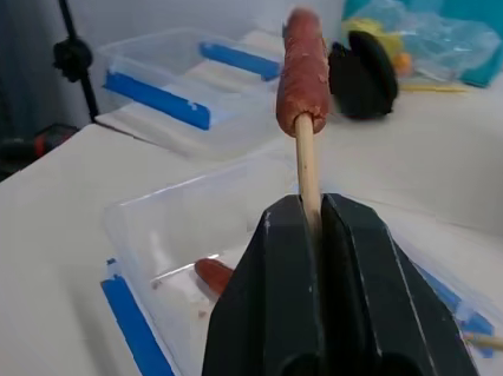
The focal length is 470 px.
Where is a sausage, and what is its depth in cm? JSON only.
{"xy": [304, 80], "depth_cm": 12.9}
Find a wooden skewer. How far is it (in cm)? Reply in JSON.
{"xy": [304, 125], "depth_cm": 11.7}
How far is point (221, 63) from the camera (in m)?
0.65
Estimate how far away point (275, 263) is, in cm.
6.9
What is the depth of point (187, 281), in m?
0.29
